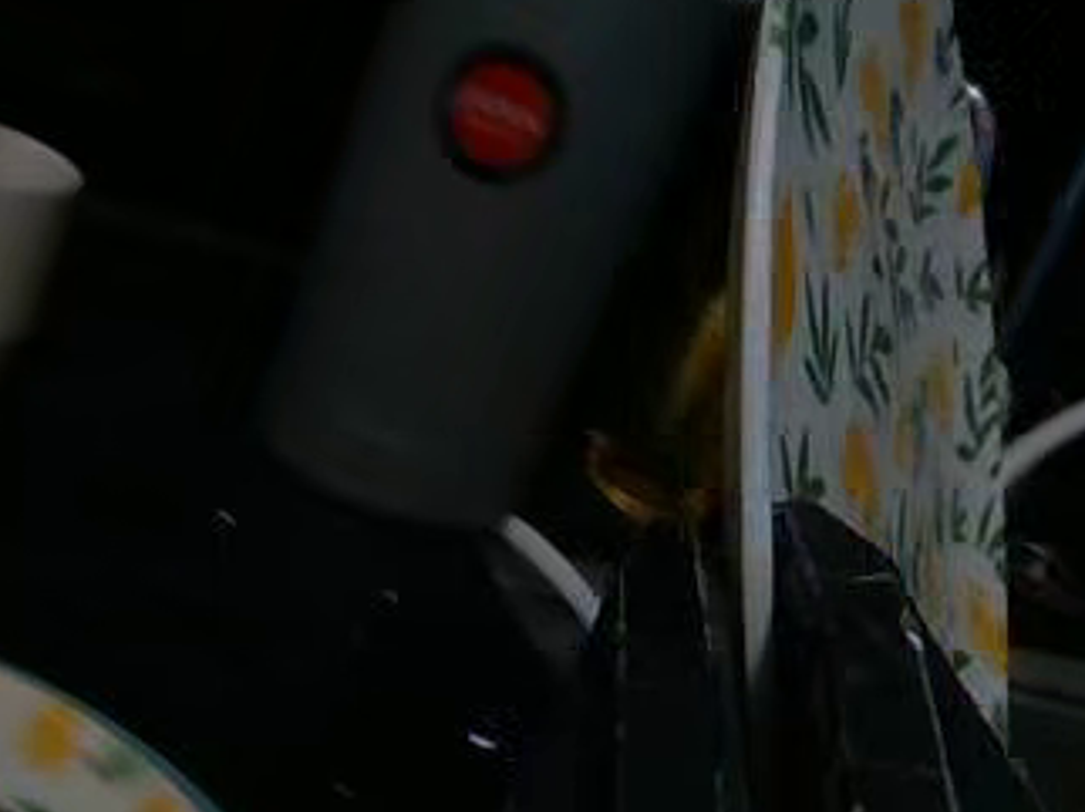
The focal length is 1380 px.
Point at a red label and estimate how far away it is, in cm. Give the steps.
Location: (507, 112)
Edges: (503, 58), (503, 176)
Size in the image = 176 - 58 = 118 px
Actual size: about 4.0 cm
Distance from the camera = focal length * actual size / size in the image = 1380 * 4.0 / 118 = 46.8 cm
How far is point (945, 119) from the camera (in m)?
0.21
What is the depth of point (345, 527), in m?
0.50
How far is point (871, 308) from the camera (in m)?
0.18
